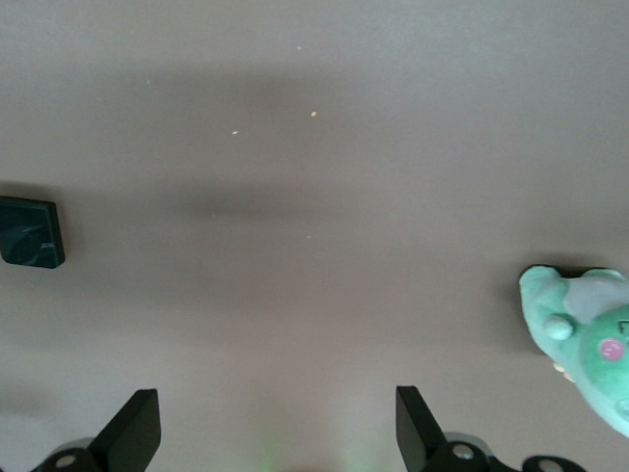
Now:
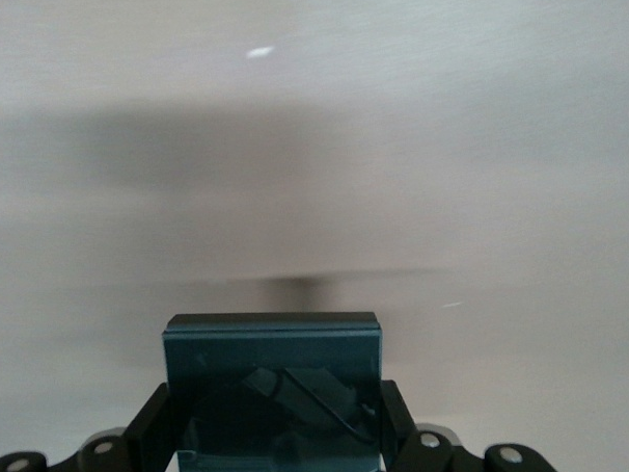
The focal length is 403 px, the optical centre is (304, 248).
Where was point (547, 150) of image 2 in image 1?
[347, 178]
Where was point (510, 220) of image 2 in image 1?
[333, 205]
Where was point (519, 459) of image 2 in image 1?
on the gripper
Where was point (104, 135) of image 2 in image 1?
[177, 154]
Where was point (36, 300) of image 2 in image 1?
[142, 215]
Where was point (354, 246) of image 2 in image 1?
[271, 208]
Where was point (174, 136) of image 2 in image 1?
[204, 157]
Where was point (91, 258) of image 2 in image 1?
[167, 200]
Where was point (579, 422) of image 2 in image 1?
[371, 300]
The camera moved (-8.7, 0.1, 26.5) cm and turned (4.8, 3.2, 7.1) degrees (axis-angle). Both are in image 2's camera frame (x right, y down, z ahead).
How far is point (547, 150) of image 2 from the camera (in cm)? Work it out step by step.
Same point in image 1: (347, 178)
Lens distortion: small
Corrected for the turn = (347, 178) rotated by (-4.8, -3.2, -7.1) degrees = (317, 209)
Disparity in x = 317 - 547 = -230 px
Pixels from centre = 317 - 304 = 13 px
Depth = (focal length * move right - pixels from centre * move ahead) / disparity = (403 * (-8.7) - 13 * 26.5) / (-230) = (-3506.1 - 344.5) / (-230) = -3850.6 / (-230) = 16.7 cm
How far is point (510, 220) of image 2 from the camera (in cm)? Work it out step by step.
Same point in image 1: (333, 205)
Lens distortion: small
Corrected for the turn = (333, 205) rotated by (-4.8, -3.2, -7.1) degrees = (307, 237)
Disparity in x = 307 - 510 = -203 px
Pixels from centre = 307 - 304 = 3 px
Depth = (focal length * move right - pixels from centre * move ahead) / disparity = (403 * (-8.7) - 3 * 26.5) / (-203) = (-3506.1 - 79.5) / (-203) = -3585.6 / (-203) = 17.7 cm
